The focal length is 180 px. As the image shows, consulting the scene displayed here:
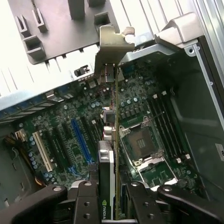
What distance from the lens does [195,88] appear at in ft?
0.96

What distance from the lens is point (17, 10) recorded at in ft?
1.24

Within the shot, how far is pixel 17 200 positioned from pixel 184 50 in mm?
336

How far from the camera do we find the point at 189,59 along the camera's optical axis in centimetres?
27.6

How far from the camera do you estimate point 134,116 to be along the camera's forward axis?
0.39 m

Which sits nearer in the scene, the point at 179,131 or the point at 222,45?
the point at 179,131

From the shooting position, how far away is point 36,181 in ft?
1.12

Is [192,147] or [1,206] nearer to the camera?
[1,206]

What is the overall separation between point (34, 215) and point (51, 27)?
0.39 metres

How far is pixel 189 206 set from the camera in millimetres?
89

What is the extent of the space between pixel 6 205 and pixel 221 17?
1.849 feet

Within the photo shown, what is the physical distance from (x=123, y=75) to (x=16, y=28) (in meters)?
0.26

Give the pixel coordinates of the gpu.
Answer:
[112, 154]

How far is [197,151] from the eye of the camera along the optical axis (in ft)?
1.25

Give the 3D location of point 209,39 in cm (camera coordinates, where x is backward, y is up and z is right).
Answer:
(-43.4, 16.4, 22.0)

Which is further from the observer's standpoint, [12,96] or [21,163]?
[21,163]

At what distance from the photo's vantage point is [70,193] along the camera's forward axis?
103 millimetres

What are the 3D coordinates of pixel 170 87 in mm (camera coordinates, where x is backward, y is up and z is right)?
(-384, 49, 118)
